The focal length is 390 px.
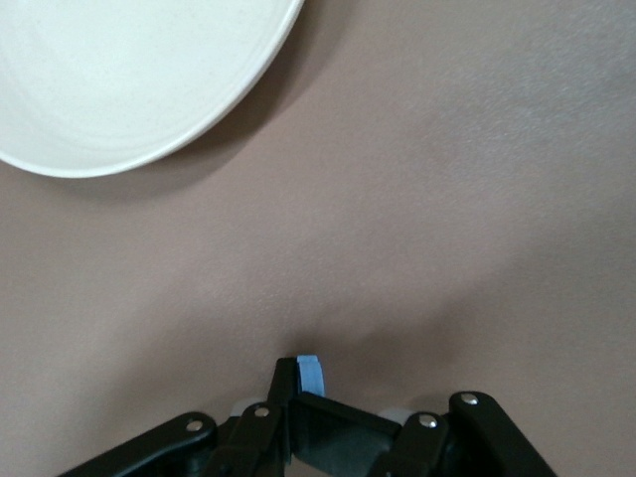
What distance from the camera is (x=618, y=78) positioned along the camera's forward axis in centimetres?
12.7

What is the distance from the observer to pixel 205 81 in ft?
0.524

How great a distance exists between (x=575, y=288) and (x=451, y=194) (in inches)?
2.10

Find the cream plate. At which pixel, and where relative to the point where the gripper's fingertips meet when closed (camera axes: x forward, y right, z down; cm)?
(109, 79), offset (0.8, -8.4, -13.2)

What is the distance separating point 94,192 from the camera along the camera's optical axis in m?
0.179

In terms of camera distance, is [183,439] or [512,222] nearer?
[183,439]

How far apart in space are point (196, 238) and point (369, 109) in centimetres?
9.0

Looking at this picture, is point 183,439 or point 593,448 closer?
point 183,439

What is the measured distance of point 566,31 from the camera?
0.130m

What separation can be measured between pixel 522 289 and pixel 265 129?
116 mm

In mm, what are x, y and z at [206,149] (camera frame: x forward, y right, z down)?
(165, -49, -39)

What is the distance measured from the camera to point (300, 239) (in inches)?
6.13

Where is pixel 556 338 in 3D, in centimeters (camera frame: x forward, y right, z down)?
(13.4, 8.3, 3.5)

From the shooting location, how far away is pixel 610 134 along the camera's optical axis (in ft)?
0.421

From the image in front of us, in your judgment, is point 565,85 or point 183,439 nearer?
point 183,439

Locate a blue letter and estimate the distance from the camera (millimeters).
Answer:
(309, 374), 144 millimeters

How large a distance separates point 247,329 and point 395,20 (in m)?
0.135

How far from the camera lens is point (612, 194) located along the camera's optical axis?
12.9cm

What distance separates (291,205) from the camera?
0.156 meters
